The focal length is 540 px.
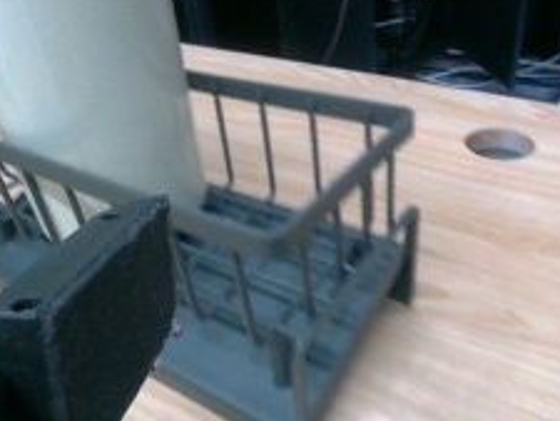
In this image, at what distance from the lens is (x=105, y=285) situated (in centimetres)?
7.4

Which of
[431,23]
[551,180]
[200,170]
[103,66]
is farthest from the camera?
[431,23]

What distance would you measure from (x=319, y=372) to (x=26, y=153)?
0.443 ft

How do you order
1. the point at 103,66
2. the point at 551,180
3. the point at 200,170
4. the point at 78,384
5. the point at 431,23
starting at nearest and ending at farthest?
the point at 78,384 → the point at 103,66 → the point at 200,170 → the point at 551,180 → the point at 431,23

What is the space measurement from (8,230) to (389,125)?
21.9 centimetres

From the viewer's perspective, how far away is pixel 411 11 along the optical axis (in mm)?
2052

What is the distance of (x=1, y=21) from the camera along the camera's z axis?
0.618 feet

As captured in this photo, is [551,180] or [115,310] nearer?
[115,310]

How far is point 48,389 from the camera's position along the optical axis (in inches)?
2.55

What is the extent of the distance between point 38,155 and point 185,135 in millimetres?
60

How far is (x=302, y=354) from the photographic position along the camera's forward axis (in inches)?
6.82

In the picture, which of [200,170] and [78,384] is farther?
[200,170]

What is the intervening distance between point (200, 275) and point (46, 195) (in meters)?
0.074

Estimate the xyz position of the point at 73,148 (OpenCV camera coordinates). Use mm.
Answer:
(-77, -24, 215)

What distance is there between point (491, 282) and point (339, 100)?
12.3 centimetres

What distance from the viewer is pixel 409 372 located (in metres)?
0.227

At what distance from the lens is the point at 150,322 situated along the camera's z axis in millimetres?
86

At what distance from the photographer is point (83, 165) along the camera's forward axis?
220mm

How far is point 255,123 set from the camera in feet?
1.493

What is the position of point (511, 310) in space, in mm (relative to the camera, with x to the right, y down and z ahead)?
(110, 48, 247)

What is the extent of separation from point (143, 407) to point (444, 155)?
0.256m

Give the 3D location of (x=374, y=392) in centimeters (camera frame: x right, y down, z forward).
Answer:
(3.9, 7.5, 22.2)

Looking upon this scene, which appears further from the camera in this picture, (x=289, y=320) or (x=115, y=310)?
(x=289, y=320)
